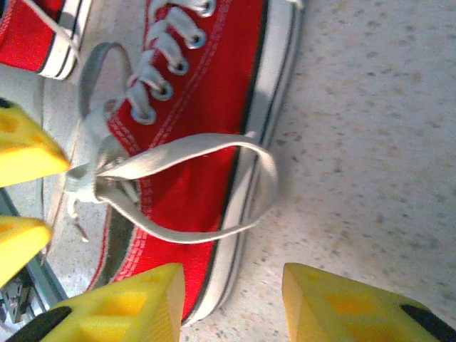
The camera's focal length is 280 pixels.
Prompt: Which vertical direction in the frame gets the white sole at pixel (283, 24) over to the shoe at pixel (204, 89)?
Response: down

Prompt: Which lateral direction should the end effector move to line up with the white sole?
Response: right

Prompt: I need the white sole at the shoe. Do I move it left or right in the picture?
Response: left

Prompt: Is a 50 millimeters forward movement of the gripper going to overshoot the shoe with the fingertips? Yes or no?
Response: no

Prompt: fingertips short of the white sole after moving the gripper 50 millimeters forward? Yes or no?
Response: yes

